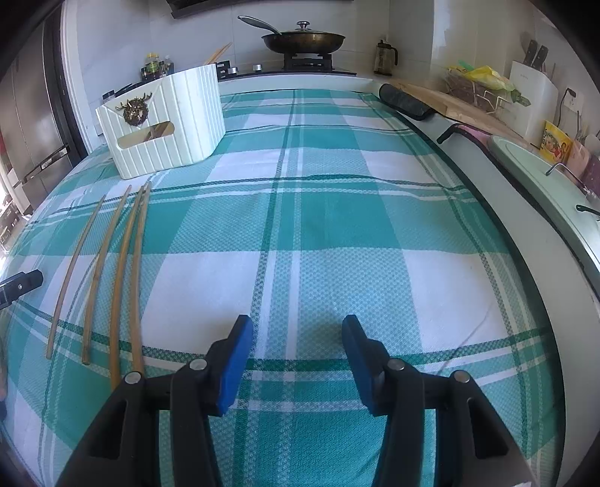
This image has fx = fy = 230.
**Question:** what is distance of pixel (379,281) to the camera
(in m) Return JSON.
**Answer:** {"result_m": 0.141}

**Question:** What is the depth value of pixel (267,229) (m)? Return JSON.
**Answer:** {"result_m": 0.175}

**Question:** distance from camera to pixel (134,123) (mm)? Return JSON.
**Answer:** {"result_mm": 194}

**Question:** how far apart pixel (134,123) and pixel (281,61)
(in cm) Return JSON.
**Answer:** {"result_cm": 105.9}

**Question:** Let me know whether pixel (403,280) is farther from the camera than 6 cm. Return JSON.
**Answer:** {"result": true}

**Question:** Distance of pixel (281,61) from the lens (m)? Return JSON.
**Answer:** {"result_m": 0.842}

